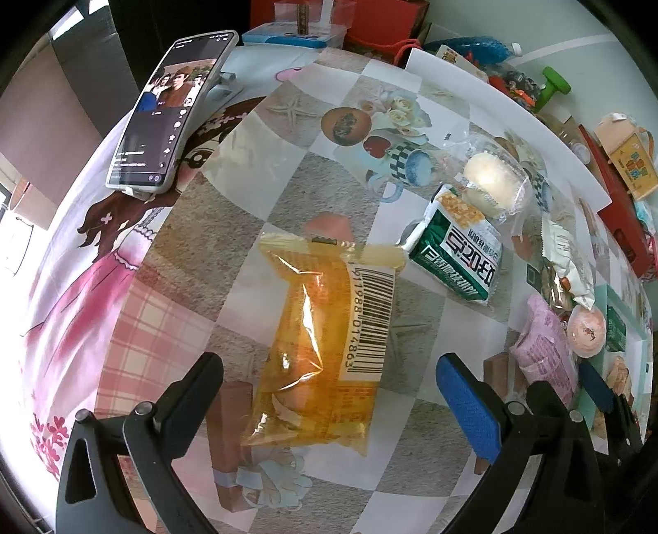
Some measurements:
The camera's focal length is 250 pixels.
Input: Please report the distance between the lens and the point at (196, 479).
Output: I'd estimate 9.5 cm.
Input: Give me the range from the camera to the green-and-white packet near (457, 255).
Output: Somewhere near 13.1 cm.
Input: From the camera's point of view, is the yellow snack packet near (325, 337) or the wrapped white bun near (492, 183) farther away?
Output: the wrapped white bun
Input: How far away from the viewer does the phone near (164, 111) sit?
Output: Estimated at 14.0 cm.
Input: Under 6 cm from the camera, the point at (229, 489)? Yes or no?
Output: no
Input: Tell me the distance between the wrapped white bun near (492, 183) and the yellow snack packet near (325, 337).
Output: Around 15.8 cm, point to point.
